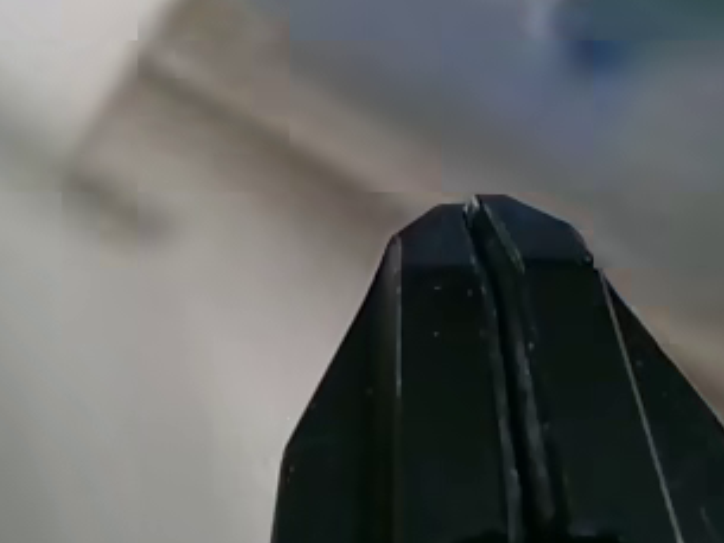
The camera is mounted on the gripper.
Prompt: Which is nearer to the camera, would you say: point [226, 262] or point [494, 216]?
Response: point [494, 216]

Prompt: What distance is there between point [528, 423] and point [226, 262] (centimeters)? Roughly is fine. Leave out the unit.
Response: 18

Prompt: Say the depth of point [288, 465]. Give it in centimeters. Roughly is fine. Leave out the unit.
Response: 7

